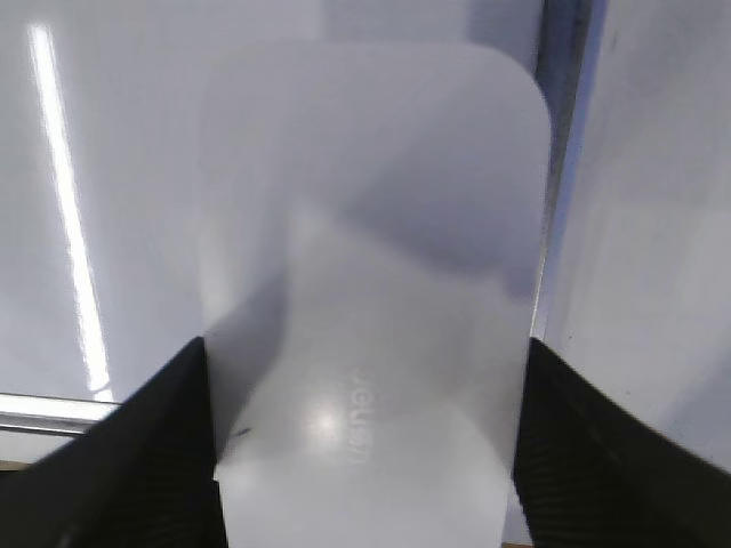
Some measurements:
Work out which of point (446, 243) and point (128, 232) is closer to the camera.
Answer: Point (446, 243) is nearer the lens.
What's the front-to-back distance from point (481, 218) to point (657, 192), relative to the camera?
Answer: 4.2 inches.
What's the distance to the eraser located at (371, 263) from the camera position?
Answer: It's 3.9 inches away.
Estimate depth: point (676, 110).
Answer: Approximately 7.5 inches.
